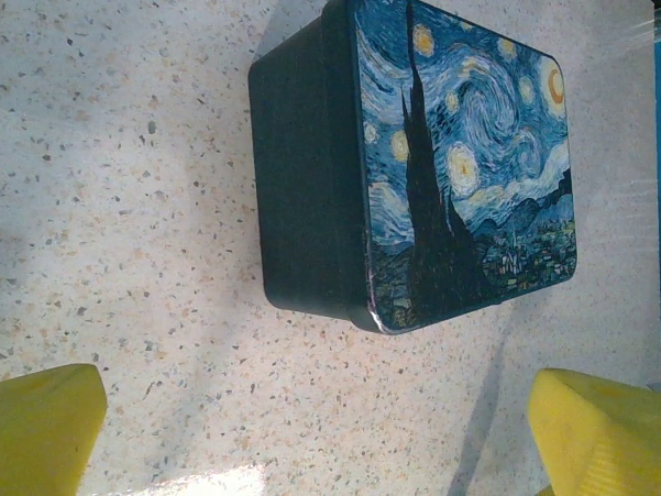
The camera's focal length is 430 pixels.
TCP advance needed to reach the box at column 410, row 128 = 9.6 centimetres.
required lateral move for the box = Right.
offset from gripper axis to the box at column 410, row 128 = 3.6 centimetres right; 3.4 centimetres up.
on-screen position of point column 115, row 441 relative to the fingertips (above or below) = Below.
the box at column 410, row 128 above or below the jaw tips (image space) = Above.
